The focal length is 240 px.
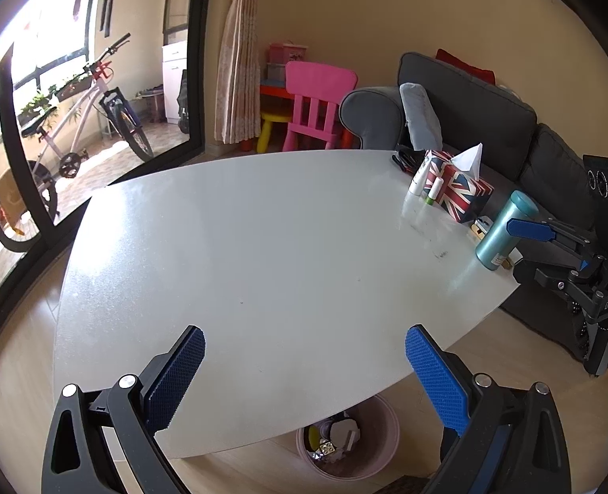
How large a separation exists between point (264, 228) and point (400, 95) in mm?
723

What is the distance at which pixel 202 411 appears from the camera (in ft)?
0.612

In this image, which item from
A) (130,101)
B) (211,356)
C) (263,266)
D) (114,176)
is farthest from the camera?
(130,101)

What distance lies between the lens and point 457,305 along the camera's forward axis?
31.6cm

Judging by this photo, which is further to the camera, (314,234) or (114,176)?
(114,176)

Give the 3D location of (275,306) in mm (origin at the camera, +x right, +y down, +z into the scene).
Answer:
(-35, 71, 285)

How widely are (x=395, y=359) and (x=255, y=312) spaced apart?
0.576 ft

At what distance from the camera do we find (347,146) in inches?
48.05

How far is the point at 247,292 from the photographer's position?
29.4 cm

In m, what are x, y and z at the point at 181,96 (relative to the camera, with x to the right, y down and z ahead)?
(-0.960, -1.201, 1.483)

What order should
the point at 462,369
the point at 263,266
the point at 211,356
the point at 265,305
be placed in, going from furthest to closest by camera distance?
the point at 263,266 > the point at 265,305 > the point at 211,356 > the point at 462,369

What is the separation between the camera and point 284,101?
139.7 centimetres

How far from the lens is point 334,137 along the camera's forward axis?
3.864ft

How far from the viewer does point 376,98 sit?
26.71 inches

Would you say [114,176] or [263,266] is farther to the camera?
[114,176]

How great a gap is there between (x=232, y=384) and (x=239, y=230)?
0.228 m

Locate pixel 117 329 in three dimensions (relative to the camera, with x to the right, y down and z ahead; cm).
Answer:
(-23.3, 9.8, 22.5)

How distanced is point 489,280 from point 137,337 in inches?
22.41

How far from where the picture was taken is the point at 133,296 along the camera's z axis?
0.858 feet

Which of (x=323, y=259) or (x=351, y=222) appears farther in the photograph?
(x=351, y=222)

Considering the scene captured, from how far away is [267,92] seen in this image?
1197 mm

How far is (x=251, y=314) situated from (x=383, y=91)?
31.64 inches

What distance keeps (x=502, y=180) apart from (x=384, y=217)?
100.3cm
